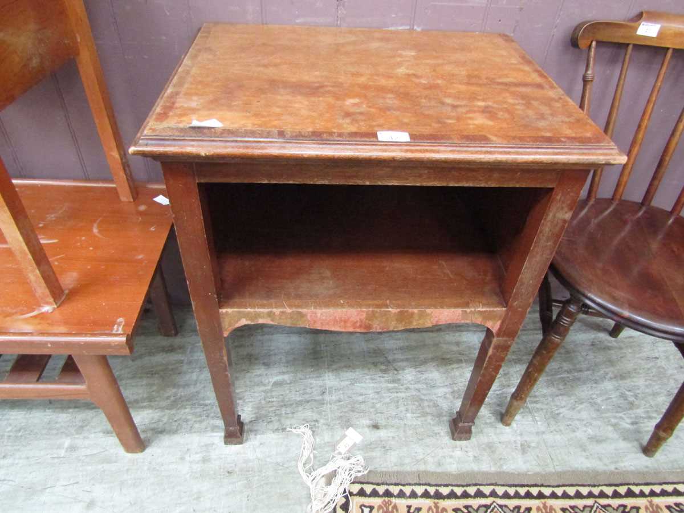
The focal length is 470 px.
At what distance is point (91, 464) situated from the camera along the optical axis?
1.10m

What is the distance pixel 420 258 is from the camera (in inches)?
36.9

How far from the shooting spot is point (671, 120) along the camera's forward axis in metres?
1.20

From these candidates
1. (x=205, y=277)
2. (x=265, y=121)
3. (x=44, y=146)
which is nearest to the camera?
(x=265, y=121)

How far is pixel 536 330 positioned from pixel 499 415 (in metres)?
0.37

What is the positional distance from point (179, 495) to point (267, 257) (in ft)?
1.98

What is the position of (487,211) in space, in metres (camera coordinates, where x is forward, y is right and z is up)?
(1.00, 0.31, 0.10)

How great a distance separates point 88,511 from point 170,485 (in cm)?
17

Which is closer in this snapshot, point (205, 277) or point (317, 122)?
point (317, 122)

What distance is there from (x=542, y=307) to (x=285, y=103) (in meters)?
0.90

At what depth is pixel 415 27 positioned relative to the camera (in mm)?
1049

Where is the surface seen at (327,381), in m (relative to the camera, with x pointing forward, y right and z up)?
(1.31, -0.04, -0.35)

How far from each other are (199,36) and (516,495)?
1217 mm

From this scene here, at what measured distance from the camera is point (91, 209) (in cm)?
111

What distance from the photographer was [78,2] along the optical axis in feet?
2.89

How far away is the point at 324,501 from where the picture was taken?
1054 millimetres

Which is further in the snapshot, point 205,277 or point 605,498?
point 605,498

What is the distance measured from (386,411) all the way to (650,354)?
2.82 feet

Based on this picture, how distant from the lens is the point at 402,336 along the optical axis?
146 cm

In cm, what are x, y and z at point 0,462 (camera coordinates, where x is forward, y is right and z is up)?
(109, -80, -48)

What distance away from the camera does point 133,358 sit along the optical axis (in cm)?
135

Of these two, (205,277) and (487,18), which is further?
(487,18)

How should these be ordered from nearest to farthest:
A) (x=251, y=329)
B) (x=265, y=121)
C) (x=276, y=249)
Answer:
(x=265, y=121), (x=276, y=249), (x=251, y=329)
